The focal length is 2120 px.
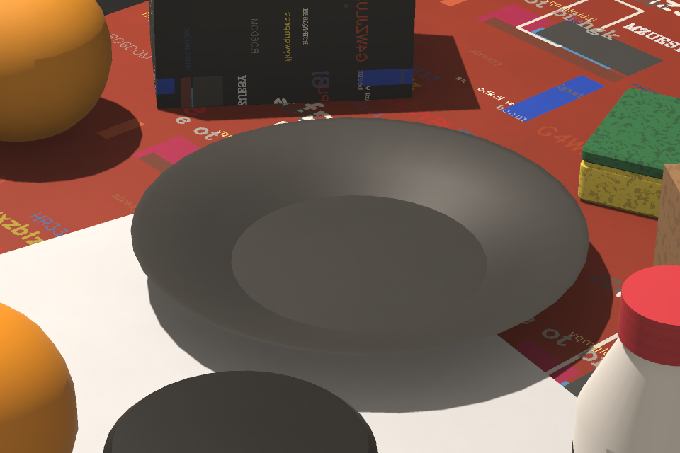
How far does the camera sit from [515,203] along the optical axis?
2.743 feet

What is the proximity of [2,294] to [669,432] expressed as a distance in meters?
0.315

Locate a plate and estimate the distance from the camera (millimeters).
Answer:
(360, 236), 830 millimeters

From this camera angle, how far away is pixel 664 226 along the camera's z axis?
74.4 centimetres

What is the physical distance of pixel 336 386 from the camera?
2.459 feet

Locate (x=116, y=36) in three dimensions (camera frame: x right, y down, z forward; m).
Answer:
(-0.104, -0.089, 0.990)

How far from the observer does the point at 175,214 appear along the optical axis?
0.821 m

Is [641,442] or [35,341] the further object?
[35,341]

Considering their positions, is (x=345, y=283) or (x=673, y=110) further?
(x=673, y=110)

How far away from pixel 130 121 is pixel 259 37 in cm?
6.7

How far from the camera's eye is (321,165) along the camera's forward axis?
864mm

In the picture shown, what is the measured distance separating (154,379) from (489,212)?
0.163m

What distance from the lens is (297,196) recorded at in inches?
33.57

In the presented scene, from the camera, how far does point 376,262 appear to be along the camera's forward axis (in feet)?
2.667

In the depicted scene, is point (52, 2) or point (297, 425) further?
point (52, 2)

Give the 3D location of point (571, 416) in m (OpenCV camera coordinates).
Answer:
(0.080, 0.066, 0.737)

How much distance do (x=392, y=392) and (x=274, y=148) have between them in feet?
0.509

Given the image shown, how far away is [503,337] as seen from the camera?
780 mm
